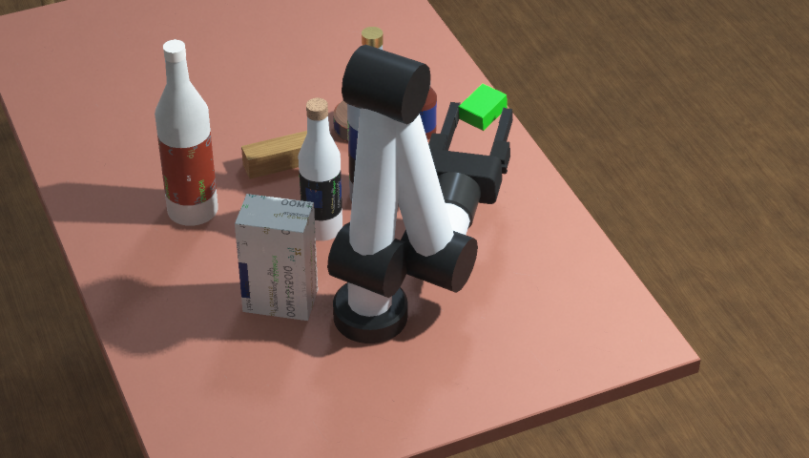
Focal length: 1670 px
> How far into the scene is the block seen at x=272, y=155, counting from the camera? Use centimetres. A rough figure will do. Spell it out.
two hundred fifty-five centimetres
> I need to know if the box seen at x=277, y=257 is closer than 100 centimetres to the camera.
no
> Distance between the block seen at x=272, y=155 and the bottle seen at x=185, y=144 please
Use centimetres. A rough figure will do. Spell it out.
twenty centimetres
